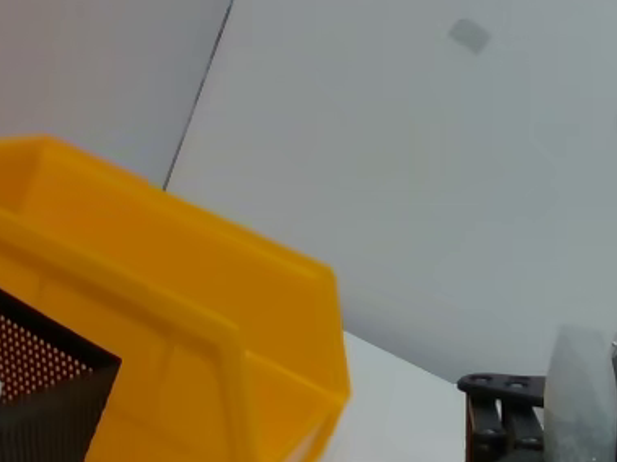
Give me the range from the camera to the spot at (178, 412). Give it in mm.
Roughly 415 millimeters.
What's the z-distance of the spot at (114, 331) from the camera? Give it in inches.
Estimated at 16.4 inches.
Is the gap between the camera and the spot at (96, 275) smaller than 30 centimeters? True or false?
False.
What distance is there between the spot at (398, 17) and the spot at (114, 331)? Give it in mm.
Approximately 474 millimeters.
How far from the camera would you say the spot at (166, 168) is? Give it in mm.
The depth is 875 millimeters.
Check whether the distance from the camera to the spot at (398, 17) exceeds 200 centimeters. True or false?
False.
